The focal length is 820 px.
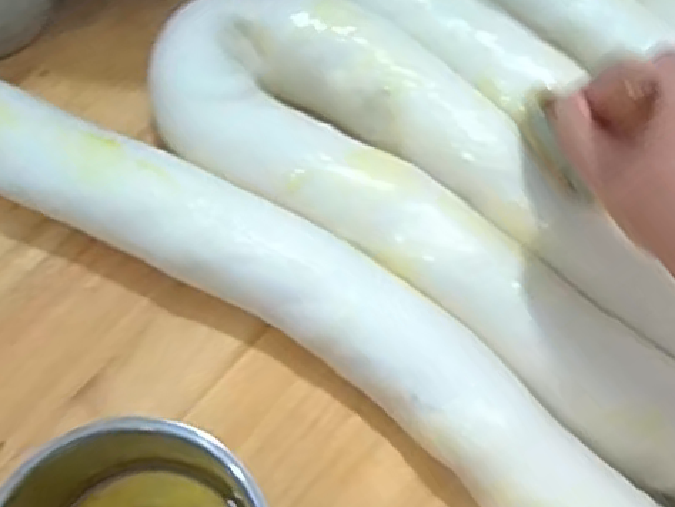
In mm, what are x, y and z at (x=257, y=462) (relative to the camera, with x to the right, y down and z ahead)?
(-45, 118, 462)

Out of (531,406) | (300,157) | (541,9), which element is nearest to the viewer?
(531,406)

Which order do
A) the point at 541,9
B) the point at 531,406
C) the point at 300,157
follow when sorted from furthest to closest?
the point at 541,9, the point at 300,157, the point at 531,406

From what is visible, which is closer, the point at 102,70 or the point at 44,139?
the point at 44,139

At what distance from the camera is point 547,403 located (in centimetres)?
45.2

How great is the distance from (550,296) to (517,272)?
0.023 m

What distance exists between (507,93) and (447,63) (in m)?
0.043

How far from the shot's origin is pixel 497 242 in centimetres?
46.8

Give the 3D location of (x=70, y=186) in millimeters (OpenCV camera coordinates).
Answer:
(-150, -38, 464)

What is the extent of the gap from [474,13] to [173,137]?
209 mm

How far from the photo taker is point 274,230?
1.508ft

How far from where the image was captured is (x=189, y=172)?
474 millimetres

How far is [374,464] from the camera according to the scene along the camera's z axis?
467mm

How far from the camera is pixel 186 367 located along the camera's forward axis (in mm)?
480

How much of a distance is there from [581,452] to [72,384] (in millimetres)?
286

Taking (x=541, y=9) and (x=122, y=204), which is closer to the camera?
(x=122, y=204)

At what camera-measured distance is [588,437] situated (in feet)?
1.454

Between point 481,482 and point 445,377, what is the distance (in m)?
0.057

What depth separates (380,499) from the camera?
460mm

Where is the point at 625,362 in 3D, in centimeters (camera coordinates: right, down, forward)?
(15.7, 5.9, 44.5)

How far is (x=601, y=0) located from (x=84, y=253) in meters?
0.373

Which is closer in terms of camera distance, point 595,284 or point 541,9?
point 595,284

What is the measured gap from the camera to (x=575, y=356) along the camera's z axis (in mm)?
448
